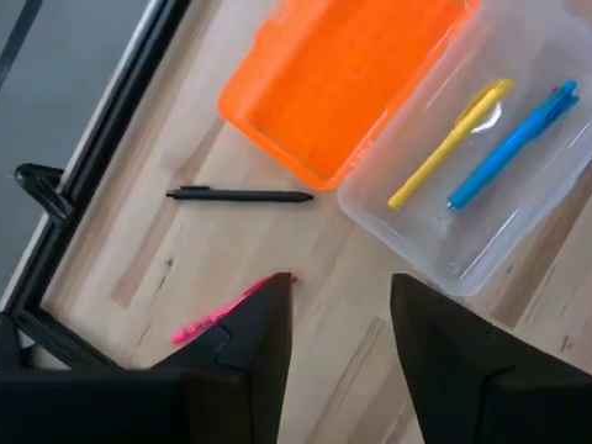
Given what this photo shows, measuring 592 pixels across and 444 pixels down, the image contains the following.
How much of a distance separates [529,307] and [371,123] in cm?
20.0

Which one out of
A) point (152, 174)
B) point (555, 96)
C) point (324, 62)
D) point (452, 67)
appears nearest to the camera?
point (555, 96)

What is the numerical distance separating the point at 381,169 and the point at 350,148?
33 mm

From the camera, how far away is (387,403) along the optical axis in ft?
1.08

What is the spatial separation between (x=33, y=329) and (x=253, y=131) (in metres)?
0.29

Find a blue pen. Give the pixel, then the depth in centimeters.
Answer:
[513,143], 31.1 centimeters

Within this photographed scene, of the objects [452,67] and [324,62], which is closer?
[452,67]

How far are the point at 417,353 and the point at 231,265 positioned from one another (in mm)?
302

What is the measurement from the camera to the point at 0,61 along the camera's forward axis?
1610mm

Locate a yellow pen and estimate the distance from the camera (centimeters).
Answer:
(448, 146), 32.8 centimeters

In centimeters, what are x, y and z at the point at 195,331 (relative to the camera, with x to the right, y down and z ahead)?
(-9.3, 10.1, 37.2)

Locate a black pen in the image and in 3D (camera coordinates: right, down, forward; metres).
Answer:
(241, 194), at (-0.050, -0.026, 0.371)

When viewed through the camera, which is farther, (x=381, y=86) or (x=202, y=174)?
(x=202, y=174)

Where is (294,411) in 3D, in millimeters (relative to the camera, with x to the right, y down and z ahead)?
(-1, 166, 347)

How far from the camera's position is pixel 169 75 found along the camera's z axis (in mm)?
408

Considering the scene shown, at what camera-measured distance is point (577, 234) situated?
1.003ft

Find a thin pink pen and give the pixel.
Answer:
(201,327)

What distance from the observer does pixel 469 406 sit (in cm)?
6.3

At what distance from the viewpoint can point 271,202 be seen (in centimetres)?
36.9

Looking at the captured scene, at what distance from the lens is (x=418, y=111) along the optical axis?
1.124 feet

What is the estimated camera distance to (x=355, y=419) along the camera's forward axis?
334mm
